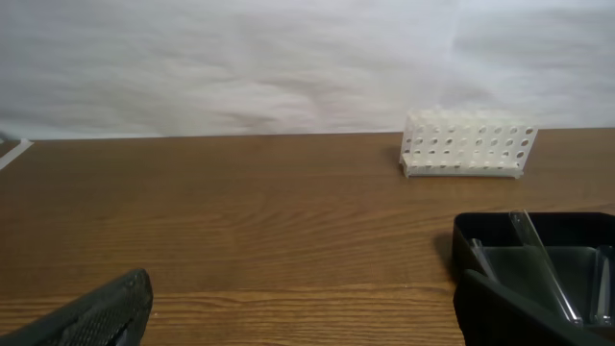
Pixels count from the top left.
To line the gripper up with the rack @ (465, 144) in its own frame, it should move 9.2 in right and 3.6 in down.
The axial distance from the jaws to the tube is 7.2 in.
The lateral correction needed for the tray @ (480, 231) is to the right.
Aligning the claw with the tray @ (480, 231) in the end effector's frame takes 7.5 in right and 5.2 in down.
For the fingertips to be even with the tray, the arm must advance 8.3 in.
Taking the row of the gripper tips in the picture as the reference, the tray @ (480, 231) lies above it.
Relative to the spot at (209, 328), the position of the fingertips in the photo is higher.
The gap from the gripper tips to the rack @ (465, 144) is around 17.5 in.
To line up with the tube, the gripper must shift right.
